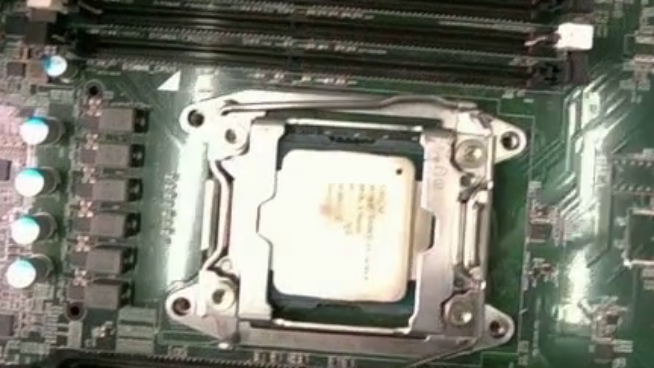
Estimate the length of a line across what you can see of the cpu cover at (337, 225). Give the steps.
True span ≈ 8.3 cm
Edges: (203, 217), (488, 236)
Span in the image = sqrt((488 - 203)^2 + (236 - 217)^2) = 286 px
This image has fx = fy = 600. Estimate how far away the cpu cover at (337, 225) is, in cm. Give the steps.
Distance = focal length * true span / span in the image = 600 * 8.3 / 286 = 17.4 cm
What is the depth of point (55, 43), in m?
0.165
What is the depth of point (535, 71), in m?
0.171
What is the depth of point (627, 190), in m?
0.180
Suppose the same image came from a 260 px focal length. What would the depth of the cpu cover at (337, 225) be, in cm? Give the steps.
Distance = focal length * true span / span in the image = 260 * 8.3 / 286 = 7.5 cm
